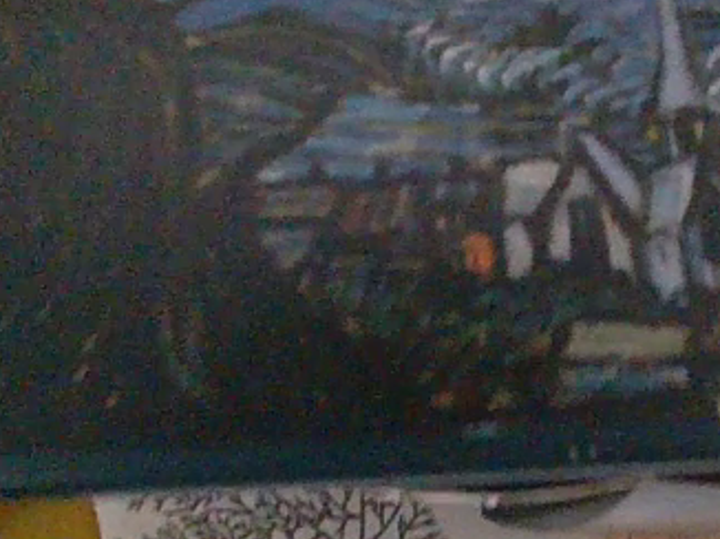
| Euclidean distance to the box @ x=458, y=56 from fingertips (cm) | 5 |
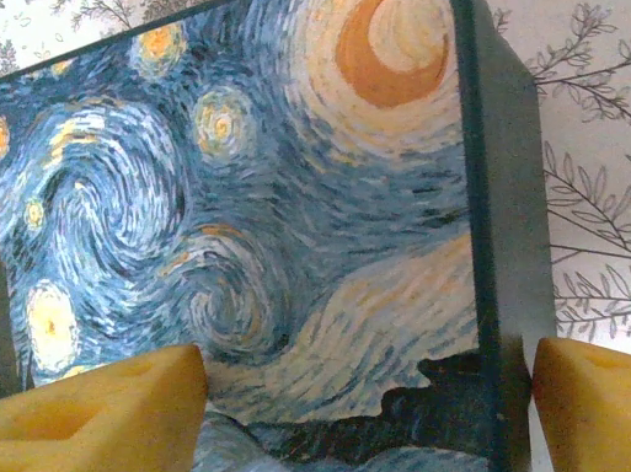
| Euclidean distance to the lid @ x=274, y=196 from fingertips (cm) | 4 |
